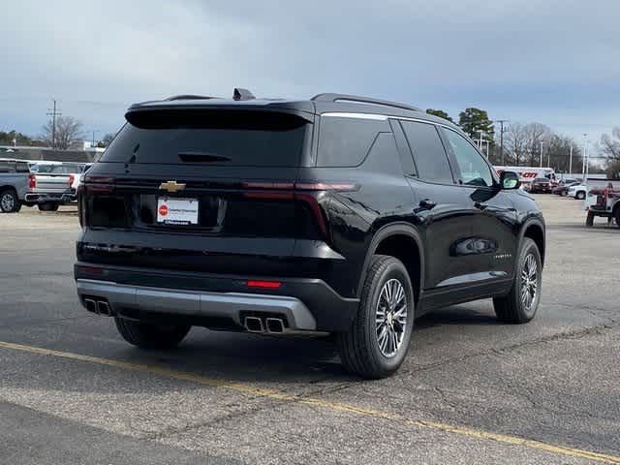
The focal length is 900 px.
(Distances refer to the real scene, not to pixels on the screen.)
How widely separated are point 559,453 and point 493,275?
3.39 metres

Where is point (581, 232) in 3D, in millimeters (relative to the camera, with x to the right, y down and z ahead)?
(7595, -14, 25062)

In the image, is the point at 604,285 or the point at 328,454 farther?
the point at 604,285

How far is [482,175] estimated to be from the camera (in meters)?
7.91

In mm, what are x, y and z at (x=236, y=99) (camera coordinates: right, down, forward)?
(-502, -913, 6148)

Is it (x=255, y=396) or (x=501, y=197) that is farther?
(x=501, y=197)

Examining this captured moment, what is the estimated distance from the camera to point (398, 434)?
4.77 m

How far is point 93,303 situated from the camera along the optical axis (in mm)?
6008

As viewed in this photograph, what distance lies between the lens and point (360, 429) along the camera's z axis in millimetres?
4840

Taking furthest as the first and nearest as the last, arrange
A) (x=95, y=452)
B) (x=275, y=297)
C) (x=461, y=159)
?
1. (x=461, y=159)
2. (x=275, y=297)
3. (x=95, y=452)

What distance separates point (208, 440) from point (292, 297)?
110cm

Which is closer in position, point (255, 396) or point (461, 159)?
point (255, 396)

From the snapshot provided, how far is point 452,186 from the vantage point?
7.13m

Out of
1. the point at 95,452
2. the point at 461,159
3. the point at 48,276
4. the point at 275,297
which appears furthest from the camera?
the point at 48,276

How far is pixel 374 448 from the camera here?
4523 mm

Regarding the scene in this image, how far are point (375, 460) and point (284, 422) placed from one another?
77 centimetres

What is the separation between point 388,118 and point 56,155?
65.2 m

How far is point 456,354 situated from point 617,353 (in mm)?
1322

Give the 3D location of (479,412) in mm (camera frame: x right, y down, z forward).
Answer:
(992, 1054, 5262)

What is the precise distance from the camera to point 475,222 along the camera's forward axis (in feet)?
24.3

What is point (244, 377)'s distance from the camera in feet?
19.9

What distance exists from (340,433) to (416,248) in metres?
2.02

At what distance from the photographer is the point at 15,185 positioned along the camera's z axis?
29.6 meters
